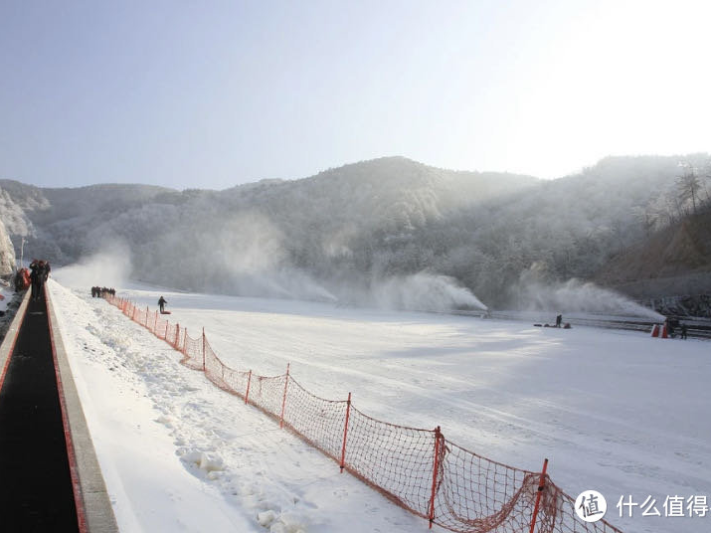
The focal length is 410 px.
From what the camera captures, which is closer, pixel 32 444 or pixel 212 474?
pixel 32 444

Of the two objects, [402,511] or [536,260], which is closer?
[402,511]

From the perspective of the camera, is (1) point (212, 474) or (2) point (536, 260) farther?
(2) point (536, 260)

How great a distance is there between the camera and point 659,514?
19.4ft

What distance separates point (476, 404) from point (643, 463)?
3814 millimetres

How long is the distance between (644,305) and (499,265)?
21144 millimetres

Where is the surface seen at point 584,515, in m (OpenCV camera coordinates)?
(2.96, 3.23, 5.49)

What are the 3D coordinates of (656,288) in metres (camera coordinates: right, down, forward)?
(26.19, 1.97, 37.23)

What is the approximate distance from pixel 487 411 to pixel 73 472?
877cm

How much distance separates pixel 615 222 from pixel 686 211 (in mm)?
11006

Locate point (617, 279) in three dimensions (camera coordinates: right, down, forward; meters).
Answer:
(26.81, 1.40, 43.71)

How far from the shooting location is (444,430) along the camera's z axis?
28.4 feet

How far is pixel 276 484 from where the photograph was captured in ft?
19.6

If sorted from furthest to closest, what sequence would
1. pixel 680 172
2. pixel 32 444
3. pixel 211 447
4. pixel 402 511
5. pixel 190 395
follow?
pixel 680 172
pixel 190 395
pixel 211 447
pixel 402 511
pixel 32 444

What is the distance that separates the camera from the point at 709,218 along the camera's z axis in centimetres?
4155

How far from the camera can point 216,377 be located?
12.3 metres

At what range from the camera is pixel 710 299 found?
106ft

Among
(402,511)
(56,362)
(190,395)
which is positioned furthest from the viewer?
(190,395)

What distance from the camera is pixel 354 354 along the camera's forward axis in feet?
57.7

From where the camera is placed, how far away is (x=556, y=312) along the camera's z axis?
137ft

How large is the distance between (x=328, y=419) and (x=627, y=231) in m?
61.9

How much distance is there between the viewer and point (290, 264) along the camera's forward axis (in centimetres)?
7834

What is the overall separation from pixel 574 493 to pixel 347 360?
1040 centimetres
